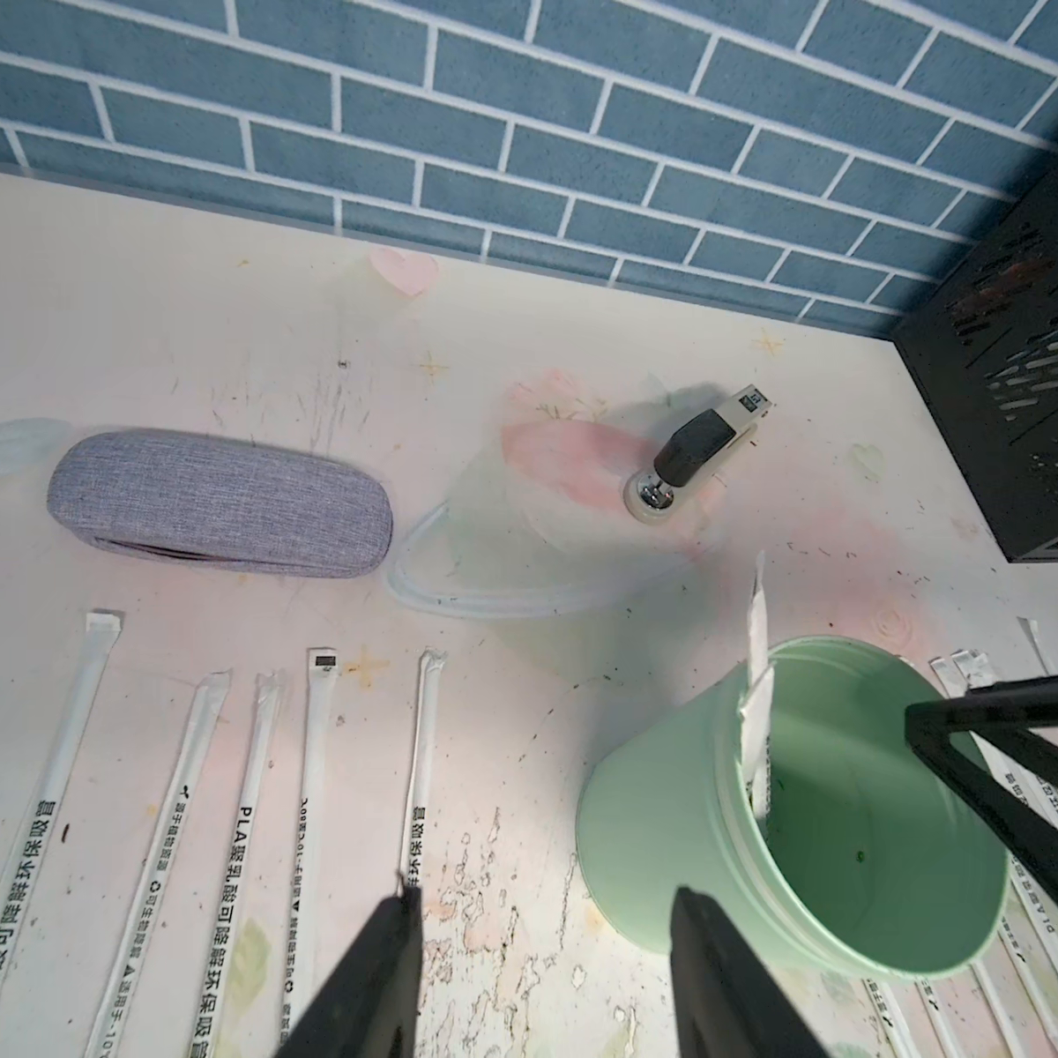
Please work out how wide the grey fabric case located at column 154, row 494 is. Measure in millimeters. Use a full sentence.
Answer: The real-world width of the grey fabric case located at column 154, row 494 is close to 63 mm.
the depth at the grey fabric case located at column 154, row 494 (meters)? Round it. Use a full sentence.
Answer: Looking through the camera, the grey fabric case located at column 154, row 494 is about 0.29 m away.
